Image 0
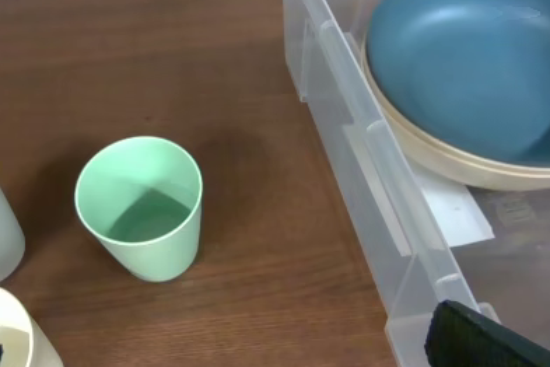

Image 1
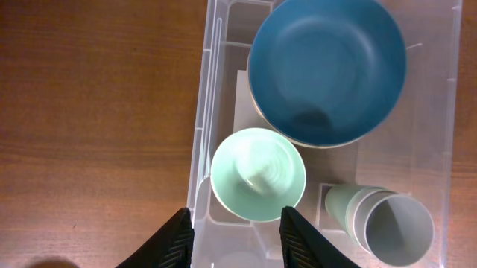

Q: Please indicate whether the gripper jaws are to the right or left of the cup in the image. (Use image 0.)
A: right
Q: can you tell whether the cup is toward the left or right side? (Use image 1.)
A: right
